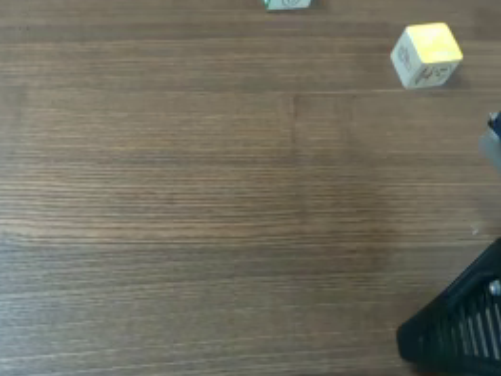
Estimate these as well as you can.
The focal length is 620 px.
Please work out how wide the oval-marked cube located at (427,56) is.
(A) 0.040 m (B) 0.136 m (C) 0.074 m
(A) 0.040 m
